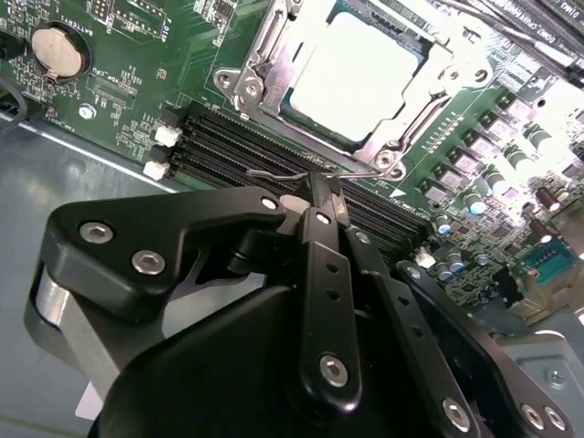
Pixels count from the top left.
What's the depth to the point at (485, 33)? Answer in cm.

14.0 cm

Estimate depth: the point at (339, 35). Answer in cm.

13.7 cm

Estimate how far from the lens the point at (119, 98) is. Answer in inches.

6.6 in

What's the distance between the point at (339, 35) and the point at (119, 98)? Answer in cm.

10.4 cm

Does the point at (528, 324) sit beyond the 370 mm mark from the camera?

No

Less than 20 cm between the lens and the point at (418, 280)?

Yes

